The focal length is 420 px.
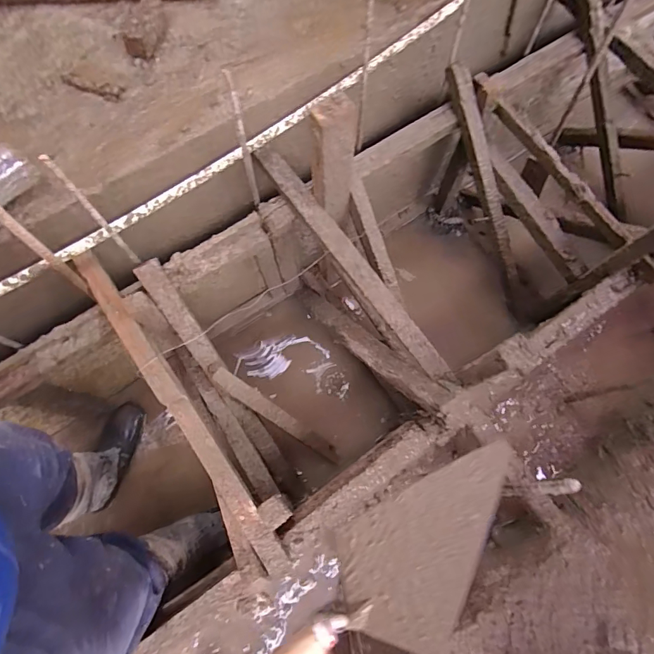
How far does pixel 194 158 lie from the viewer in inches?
34.96

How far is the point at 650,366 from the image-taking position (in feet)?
3.000

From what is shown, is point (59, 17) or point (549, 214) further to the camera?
point (549, 214)

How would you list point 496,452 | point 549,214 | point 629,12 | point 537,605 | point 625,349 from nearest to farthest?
point 496,452 < point 537,605 < point 625,349 < point 549,214 < point 629,12

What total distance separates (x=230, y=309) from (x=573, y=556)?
0.956 meters

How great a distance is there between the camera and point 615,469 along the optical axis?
2.536ft

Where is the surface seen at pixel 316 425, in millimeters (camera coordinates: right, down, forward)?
(-31, 286, 1223)

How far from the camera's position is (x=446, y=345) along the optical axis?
1307 mm

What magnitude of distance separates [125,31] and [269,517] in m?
0.994

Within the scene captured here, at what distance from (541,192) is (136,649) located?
5.021ft

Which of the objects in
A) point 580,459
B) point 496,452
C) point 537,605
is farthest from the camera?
point 580,459

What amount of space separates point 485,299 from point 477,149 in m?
0.441

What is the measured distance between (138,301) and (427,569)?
683 millimetres

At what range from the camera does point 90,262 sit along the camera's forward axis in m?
0.870

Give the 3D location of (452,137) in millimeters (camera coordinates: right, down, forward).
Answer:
(357, -536, 1198)

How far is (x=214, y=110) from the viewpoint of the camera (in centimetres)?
88.0

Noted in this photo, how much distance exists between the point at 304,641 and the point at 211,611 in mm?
458

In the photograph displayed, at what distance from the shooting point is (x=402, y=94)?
45.41 inches

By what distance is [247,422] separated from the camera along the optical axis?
1.036m

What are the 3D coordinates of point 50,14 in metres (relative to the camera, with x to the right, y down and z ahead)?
(-0.571, -0.645, 0.898)

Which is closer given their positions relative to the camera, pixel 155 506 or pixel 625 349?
pixel 625 349

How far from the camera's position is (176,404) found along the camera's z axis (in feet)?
2.653

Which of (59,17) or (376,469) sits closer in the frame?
(376,469)
